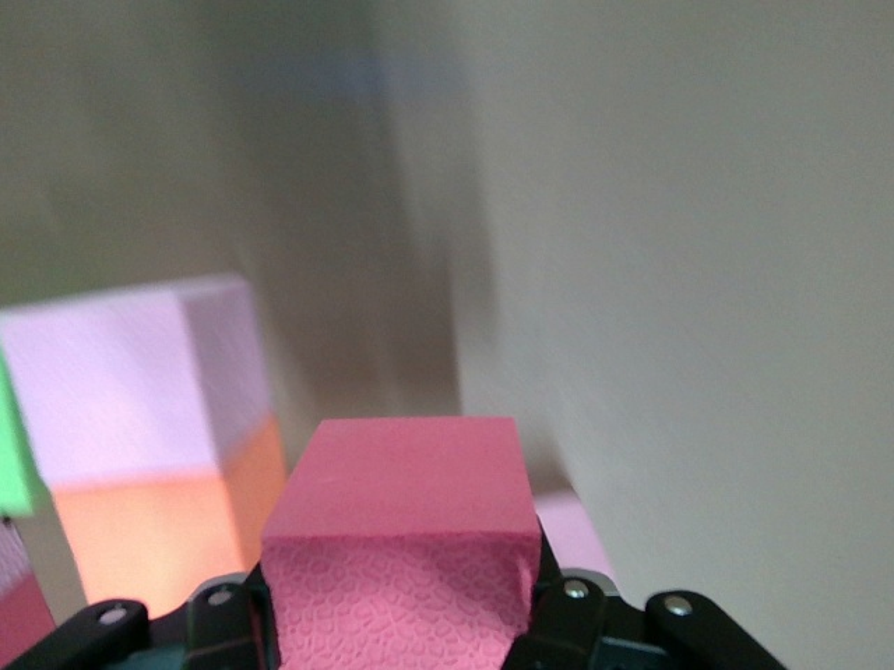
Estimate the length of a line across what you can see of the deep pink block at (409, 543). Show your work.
Actual size ≈ 5.6 cm
Endpoints: (263, 543), (539, 543)
Apparent size = 539 - 263 = 276 px
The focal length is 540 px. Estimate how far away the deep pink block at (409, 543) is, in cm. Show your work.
Distance = focal length × actual size / apparent size = 540 × 5.6 / 276 = 11.0 cm
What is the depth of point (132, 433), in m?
0.179
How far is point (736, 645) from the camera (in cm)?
9.3
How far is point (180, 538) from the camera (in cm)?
19.0
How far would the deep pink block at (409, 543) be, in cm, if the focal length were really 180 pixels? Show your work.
Distance = focal length × actual size / apparent size = 180 × 5.6 / 276 = 3.7 cm
